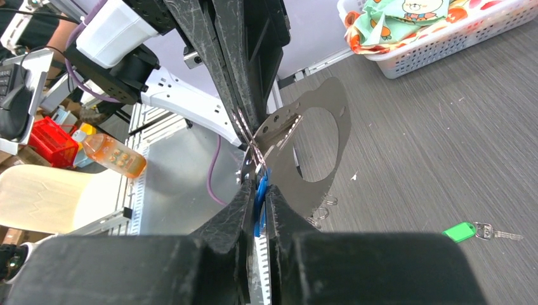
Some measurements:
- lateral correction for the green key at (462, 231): Right: 302 millimeters.
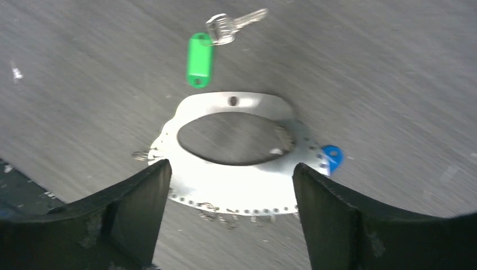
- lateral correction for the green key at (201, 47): Left: 28 millimeters.
